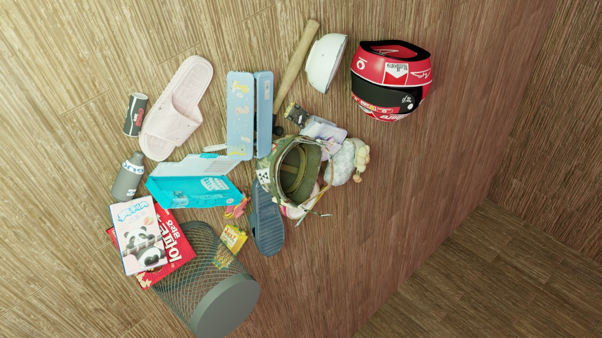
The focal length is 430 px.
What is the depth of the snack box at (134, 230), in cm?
92.3
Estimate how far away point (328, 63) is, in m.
1.05
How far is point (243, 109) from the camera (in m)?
0.97
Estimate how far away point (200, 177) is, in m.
0.95
